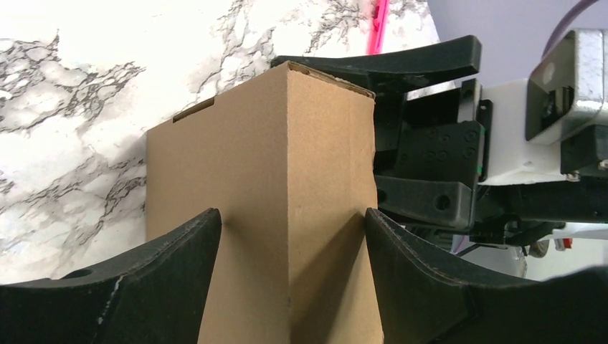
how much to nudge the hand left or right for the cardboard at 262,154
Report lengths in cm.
left 1.1 centimeters

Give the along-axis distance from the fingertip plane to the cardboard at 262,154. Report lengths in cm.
0.7 centimeters

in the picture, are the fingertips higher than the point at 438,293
yes

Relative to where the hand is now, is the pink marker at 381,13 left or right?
right

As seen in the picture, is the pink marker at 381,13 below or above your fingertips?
above

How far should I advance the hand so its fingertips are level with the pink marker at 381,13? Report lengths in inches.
16.3 inches

